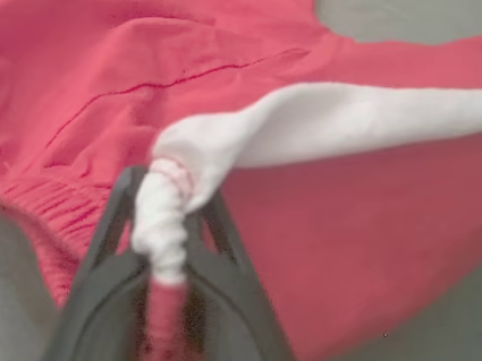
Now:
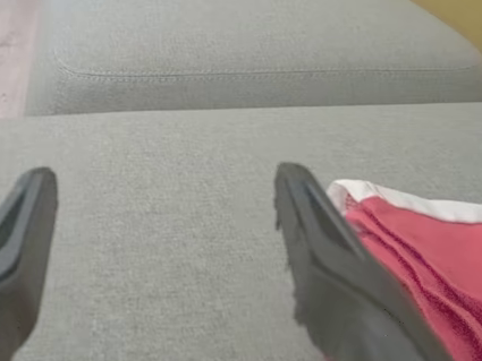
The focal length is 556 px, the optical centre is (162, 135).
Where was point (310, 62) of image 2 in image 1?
out of view
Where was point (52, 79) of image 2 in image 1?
out of view
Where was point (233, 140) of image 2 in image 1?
out of view
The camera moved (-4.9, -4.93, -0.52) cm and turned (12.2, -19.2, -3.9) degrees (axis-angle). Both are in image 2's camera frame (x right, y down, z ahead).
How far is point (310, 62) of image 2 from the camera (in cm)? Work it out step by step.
Same point in image 1: out of view, so can't triangulate
Depth by eye ≈ 61.8 cm
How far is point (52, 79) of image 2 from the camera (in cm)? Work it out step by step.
Same point in image 1: out of view, so can't triangulate
Depth by eye ≈ 61.3 cm
